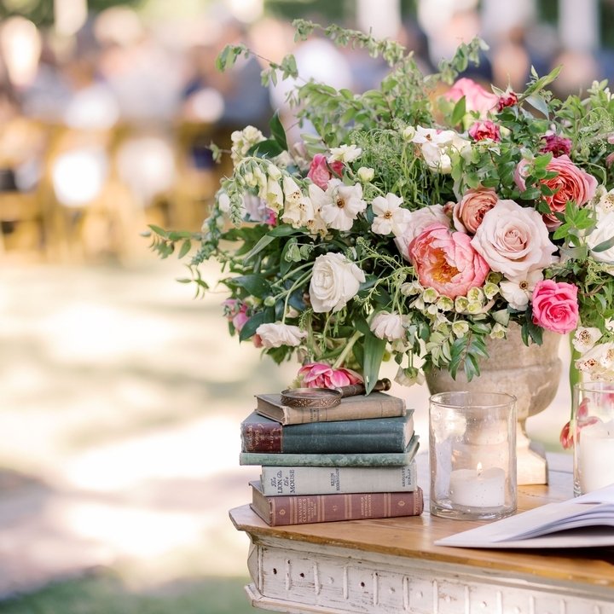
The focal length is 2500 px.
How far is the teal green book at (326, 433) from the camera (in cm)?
297.1
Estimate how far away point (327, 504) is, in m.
2.985
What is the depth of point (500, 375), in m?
3.142
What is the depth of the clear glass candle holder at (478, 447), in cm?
299.6
